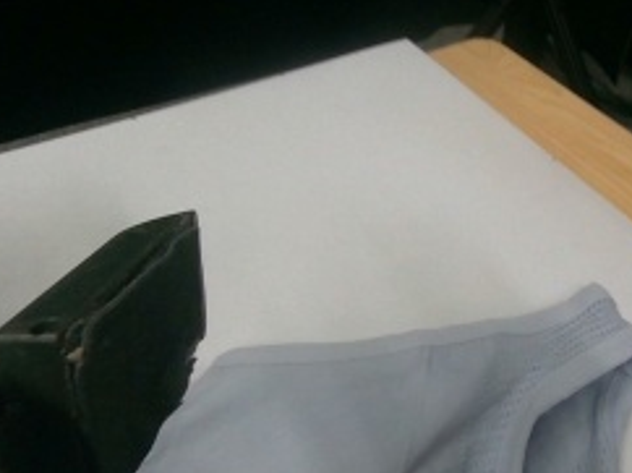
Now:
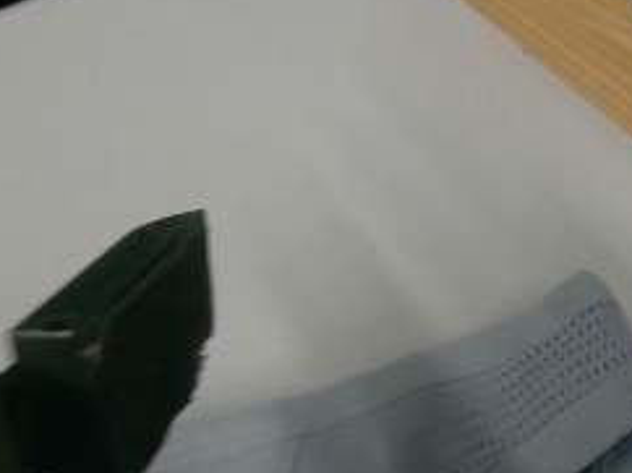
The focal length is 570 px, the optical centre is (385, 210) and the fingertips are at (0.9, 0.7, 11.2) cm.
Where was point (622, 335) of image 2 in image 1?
[615, 318]
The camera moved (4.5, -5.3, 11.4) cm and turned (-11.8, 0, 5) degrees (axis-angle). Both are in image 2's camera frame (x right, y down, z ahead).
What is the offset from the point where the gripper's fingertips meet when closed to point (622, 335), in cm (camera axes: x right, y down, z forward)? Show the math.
In image 1: (615, 318)
Lens distortion: small
Without the rotation = (615, 318) rotated by (11.8, 0, -5) degrees = (615, 179)
Disparity in y = 179 - 335 = -156 px
Pixels from centre = 179 - 210 = -31 px
Depth = (focal length × move down - pixels from centre × move ahead) / disparity = (570 × (-5.3) - (-31) × 11.4) / (-156) = (-3021 - (-353.4)) / (-156) = -2667.6 / (-156) = 17.1 cm
Right of the camera = (x - centre x) × depth / focal length = (622 - 385) × 17.1 / 570 = 7.1 cm
Down from the camera = (y - centre y) × depth / focal length = (335 - 210) × 17.1 / 570 = 3.8 cm
Offset = (right, down, depth) - fingertips = (7.1, 3.8, 17.1) - (0.9, 0.7, 11.2) = (6.2, 3.1, 5.9) cm
If I closed now, would that point be between the fingertips? no
